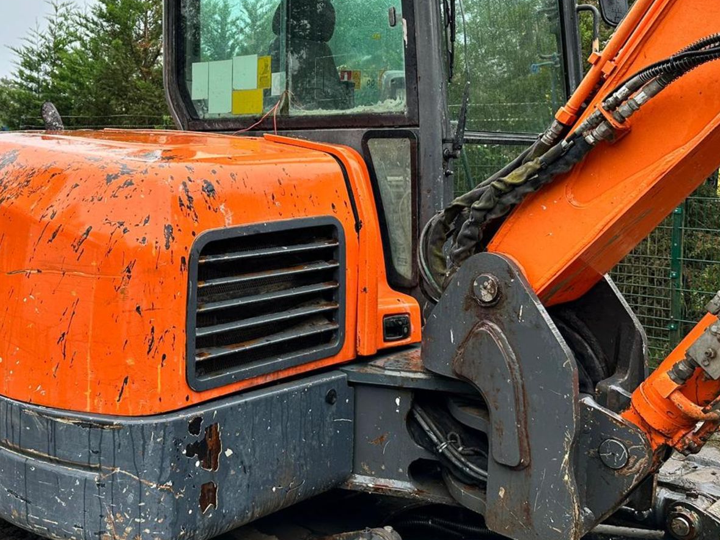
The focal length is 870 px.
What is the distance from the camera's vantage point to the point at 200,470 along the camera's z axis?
223cm

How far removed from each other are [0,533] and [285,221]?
1479mm

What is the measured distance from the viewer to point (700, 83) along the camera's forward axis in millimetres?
2064

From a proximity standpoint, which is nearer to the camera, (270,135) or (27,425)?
(27,425)

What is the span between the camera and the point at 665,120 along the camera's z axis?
212 centimetres

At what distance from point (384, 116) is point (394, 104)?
52mm

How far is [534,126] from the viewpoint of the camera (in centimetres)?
335

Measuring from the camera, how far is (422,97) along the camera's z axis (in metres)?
2.64

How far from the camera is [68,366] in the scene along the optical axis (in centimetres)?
219

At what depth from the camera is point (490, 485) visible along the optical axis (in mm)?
2350

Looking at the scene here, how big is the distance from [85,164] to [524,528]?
1.48 metres

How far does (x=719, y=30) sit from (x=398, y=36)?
0.97m

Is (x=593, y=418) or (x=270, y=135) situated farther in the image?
(x=270, y=135)

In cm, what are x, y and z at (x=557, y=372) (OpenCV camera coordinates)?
(48, 25, 220)

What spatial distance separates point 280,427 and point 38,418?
0.64m

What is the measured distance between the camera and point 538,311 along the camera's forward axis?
2.22 m

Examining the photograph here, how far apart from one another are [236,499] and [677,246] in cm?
448

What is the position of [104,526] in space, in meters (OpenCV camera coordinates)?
(-0.63, 0.63, 2.17)

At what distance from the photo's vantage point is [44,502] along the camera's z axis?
2.25 m

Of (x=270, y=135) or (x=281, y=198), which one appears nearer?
(x=281, y=198)

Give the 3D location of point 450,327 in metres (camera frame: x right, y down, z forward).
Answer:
(0.24, 0.15, 2.38)
